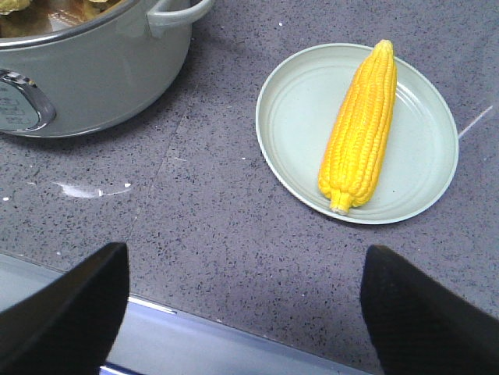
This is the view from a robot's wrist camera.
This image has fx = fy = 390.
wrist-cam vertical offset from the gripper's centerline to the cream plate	6 millimetres up
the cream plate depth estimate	401 millimetres
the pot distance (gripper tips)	224 millimetres
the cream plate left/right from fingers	58 millimetres to the right
